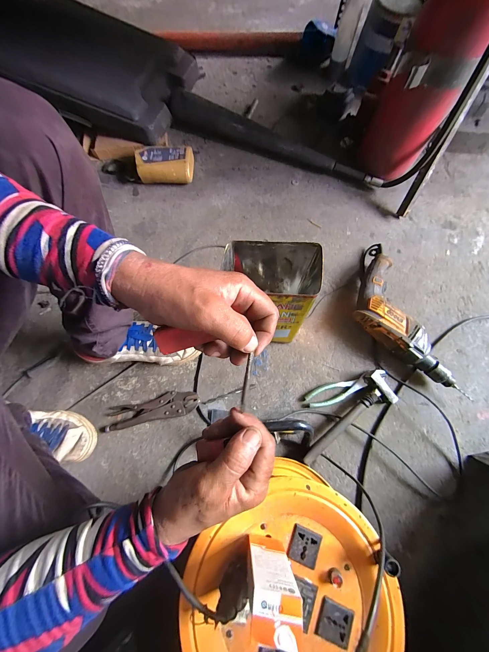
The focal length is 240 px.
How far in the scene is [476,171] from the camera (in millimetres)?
820

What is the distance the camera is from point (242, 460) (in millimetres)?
197

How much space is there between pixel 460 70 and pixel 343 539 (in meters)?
0.95

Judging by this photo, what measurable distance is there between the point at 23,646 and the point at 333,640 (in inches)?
14.45

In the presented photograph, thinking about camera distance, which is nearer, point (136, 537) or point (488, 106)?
point (136, 537)

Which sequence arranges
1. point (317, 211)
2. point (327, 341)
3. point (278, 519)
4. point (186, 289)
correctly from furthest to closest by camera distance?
point (317, 211), point (327, 341), point (278, 519), point (186, 289)

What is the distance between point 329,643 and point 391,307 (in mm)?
592

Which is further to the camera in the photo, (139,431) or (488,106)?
(488,106)

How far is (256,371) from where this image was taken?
1.974 feet

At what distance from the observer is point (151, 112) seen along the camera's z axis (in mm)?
808

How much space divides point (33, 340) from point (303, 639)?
814mm

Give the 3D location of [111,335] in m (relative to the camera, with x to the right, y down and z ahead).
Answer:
(-0.262, 0.019, 0.476)

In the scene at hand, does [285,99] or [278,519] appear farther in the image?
[285,99]

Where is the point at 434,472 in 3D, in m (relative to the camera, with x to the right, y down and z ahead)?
(0.432, 0.334, 0.550)

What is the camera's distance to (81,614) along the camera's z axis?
7.41 inches

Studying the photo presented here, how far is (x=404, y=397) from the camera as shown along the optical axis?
59.3 cm

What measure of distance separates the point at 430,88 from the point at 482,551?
1.06m

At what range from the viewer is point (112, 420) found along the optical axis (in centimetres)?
56.9

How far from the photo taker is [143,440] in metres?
0.56

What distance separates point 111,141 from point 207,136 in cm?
33.9

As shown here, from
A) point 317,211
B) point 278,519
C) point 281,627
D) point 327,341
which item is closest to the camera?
point 281,627

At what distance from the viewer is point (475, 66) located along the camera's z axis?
0.51 metres

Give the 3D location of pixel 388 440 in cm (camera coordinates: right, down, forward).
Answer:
(33.4, 26.7, 56.2)
